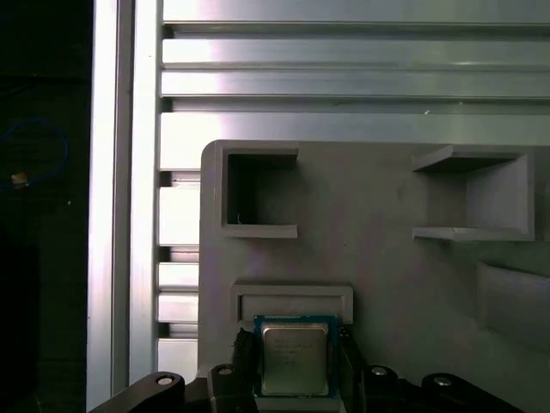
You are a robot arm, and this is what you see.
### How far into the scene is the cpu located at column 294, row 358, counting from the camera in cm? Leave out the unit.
14.7

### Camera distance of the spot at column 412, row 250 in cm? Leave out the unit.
17.1

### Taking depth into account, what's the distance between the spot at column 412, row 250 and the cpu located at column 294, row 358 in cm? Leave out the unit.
7.9

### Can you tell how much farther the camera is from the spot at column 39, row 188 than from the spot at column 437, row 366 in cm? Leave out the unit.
87.7

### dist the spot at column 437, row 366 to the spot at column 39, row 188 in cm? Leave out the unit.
120.9

